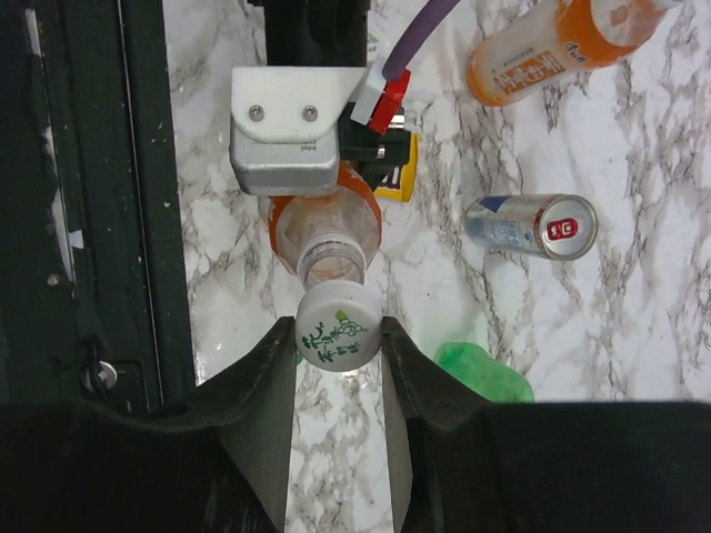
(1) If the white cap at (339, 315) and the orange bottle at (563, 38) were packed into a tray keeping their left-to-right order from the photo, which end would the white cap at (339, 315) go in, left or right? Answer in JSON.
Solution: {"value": "left"}
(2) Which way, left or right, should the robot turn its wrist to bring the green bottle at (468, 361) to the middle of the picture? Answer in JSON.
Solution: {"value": "right"}
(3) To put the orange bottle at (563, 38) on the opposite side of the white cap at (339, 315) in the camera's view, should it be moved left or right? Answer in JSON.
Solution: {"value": "left"}
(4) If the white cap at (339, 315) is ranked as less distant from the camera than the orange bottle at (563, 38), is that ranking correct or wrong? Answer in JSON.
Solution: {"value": "correct"}
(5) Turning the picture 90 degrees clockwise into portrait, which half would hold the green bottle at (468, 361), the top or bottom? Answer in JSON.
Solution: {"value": "bottom"}
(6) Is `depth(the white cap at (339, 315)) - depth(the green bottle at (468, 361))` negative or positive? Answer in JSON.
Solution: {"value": "negative"}
